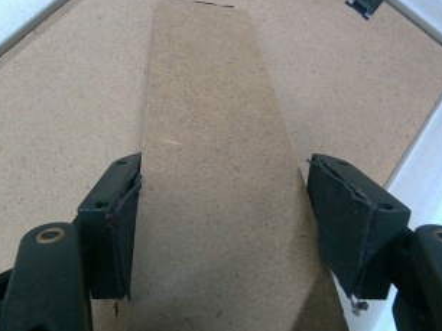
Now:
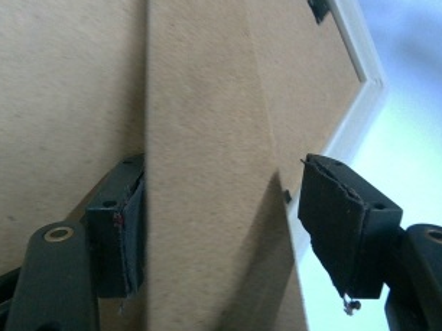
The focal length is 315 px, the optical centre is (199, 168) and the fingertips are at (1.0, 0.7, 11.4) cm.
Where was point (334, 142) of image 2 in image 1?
[422, 138]
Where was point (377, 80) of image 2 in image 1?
out of view
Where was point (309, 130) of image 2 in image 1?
[381, 131]
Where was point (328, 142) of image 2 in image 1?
[415, 140]
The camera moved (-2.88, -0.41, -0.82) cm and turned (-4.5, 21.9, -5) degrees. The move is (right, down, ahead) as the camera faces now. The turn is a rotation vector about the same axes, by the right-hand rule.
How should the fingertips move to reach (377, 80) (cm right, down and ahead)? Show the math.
Same point in image 1: out of view, so can't triangulate
Estimated depth ≈ 21.0 cm
Right of the camera = (x - centre x) * depth / focal length = (377 - 199) * 21.0 / 315 = 11.9 cm
Down from the camera = (y - centre y) * depth / focal length = (80 - 168) * 21.0 / 315 = -5.9 cm
Offset = (right, down, depth) - fingertips = (11.9, -5.9, 21.0) - (1.0, 0.7, 11.4) = (10.9, -6.6, 9.6) cm
Between the fingers? no
